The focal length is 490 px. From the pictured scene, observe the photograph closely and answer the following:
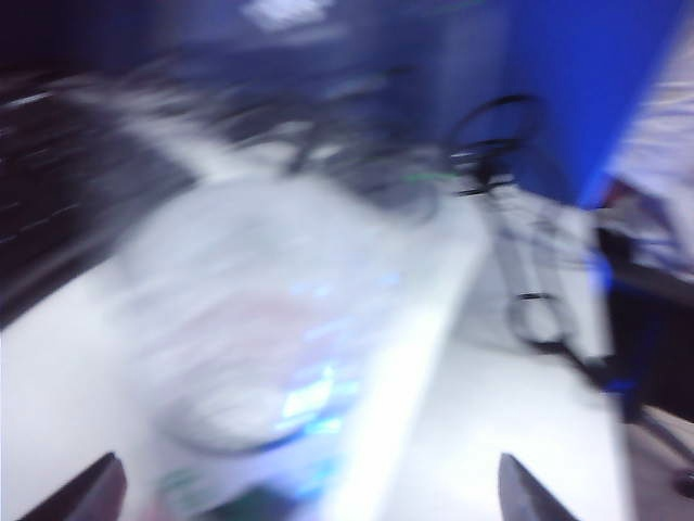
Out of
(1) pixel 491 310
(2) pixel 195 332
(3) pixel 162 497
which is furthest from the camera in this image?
(1) pixel 491 310

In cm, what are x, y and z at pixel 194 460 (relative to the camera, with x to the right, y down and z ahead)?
(-6.3, 7.7, 19.2)

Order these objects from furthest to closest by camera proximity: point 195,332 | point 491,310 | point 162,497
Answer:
point 491,310 > point 195,332 > point 162,497

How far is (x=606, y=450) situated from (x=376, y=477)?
0.134 metres

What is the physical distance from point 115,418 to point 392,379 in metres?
0.123

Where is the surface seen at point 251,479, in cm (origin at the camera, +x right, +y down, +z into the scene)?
(-4.1, 8.4, 19.1)

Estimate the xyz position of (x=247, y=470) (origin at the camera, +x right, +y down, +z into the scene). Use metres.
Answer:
(-0.042, 0.081, 0.193)

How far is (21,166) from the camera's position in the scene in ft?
0.906

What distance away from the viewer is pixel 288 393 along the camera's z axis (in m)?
0.226

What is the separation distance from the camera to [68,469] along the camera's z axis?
0.591ft

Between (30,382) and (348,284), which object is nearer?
(30,382)

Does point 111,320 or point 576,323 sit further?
point 576,323

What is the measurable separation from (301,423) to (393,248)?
0.503 feet

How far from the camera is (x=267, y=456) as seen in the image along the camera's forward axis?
0.653 feet

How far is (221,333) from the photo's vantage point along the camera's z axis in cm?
24.5

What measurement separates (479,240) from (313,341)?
0.562ft

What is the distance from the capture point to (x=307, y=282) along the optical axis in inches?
11.39

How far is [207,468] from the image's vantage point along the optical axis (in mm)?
191

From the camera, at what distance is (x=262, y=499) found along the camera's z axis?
0.185m

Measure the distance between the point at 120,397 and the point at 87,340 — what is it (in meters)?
0.037

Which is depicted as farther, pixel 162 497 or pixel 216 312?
pixel 216 312

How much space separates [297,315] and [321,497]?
9.9 cm

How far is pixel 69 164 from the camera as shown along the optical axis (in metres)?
0.292
